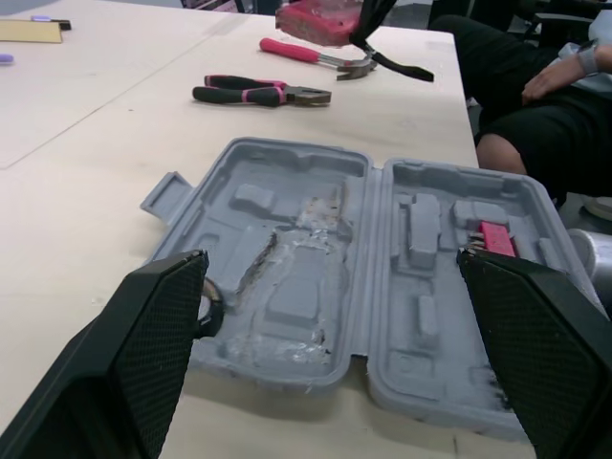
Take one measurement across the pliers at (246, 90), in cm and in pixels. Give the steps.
Real span: about 15.2 cm
Edge pixels: (193, 88), (330, 95)
Apparent span = sqrt((330 - 193)^2 + (95 - 88)^2) = 137 px
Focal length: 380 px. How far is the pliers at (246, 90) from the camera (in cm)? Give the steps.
Depth = focal length * real span / apparent span = 380 * 15.2 / 137 = 42.2 cm
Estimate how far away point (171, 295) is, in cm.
7.6
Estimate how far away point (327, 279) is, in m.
0.219
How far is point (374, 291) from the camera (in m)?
0.202
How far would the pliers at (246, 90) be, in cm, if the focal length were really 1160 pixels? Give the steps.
Depth = focal length * real span / apparent span = 1160 * 15.2 / 137 = 128.7 cm
